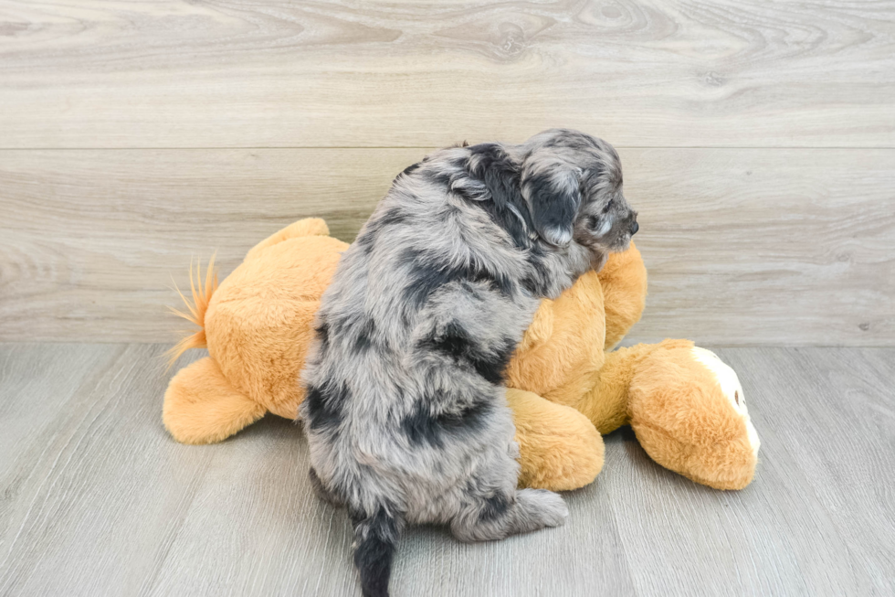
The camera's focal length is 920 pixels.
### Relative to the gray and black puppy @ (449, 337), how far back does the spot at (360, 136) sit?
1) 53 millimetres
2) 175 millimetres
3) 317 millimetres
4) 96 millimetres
2) 175 millimetres

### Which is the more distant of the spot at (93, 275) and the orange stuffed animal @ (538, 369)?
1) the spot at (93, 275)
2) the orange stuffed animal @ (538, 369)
1) the spot at (93, 275)

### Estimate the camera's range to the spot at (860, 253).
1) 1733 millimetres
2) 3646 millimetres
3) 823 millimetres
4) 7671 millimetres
3) 823 millimetres

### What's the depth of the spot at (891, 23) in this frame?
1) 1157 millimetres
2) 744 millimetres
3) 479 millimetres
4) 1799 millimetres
2) 744 millimetres

